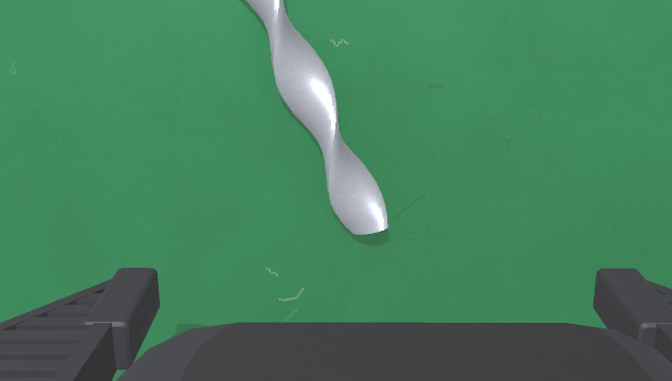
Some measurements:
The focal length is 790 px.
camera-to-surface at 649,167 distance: 7.1 inches
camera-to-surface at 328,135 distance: 6.5 inches
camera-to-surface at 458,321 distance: 7.4 inches
